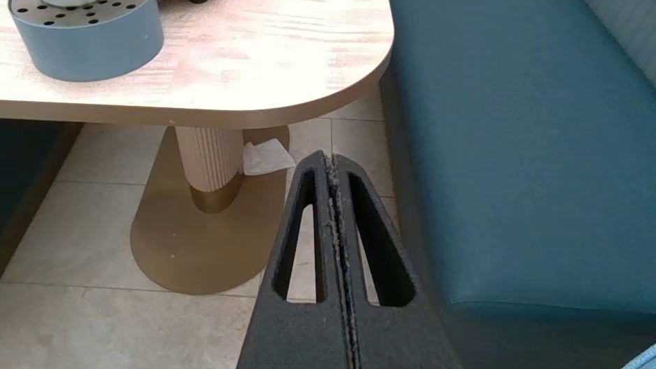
- Depth reading at the spot at pixel (10, 5)? (in m) Number only.
= 0.35
- Out of the spot at pixel (590, 105) and the spot at pixel (159, 191), which one is the farther away?
= spot at pixel (159, 191)
- Nearer to camera: the spot at pixel (173, 296), or the spot at pixel (267, 19)?
= spot at pixel (267, 19)
- What's the camera depth reading for the spot at pixel (207, 90)? (in m) Number only.
= 0.37
- How far does the spot at pixel (473, 36) lie from the point of view of this shot? (in m) Number only.
= 0.99
- The spot at pixel (267, 19) from the spot at pixel (10, 5), distance? (in m) Number only.
= 0.23
